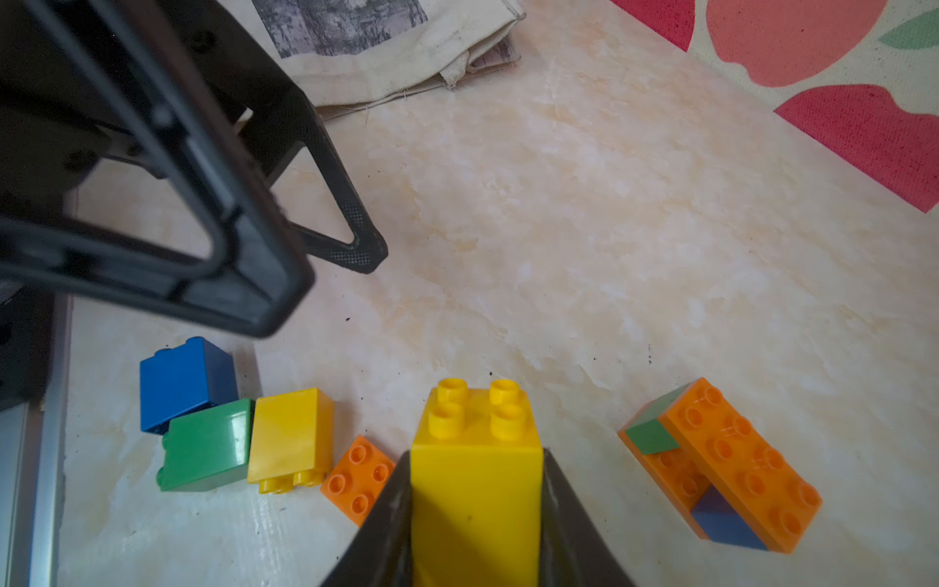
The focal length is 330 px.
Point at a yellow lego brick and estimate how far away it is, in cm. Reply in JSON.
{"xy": [477, 455], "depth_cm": 7.5}
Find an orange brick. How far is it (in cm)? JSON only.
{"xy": [353, 485], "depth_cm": 17.9}
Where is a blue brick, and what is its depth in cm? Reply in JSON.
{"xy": [187, 375], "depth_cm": 18.3}
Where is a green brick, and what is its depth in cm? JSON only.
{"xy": [207, 441], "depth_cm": 16.7}
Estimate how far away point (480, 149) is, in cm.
33.5
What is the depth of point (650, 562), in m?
0.180
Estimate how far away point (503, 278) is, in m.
0.262
